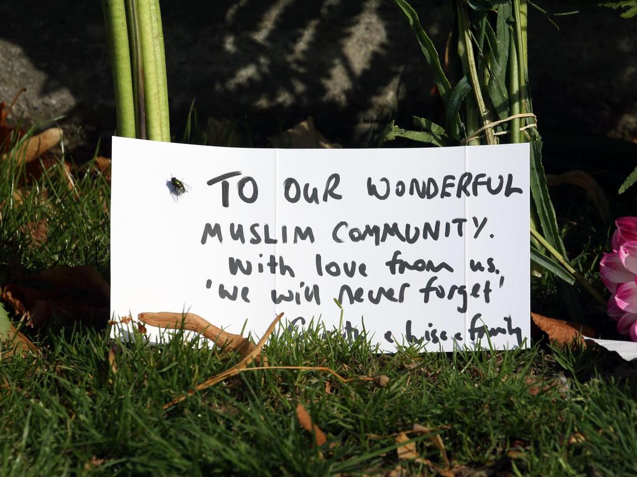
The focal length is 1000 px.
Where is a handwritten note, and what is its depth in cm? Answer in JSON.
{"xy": [327, 239], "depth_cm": 38.8}
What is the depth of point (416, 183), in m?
0.389
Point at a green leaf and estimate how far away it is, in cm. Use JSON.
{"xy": [543, 199], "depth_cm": 40.2}
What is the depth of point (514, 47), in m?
0.397
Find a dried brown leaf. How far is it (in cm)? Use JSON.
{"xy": [199, 328], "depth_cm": 37.1}
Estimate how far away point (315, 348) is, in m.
0.372
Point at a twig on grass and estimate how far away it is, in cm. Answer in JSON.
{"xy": [231, 370], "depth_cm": 34.9}
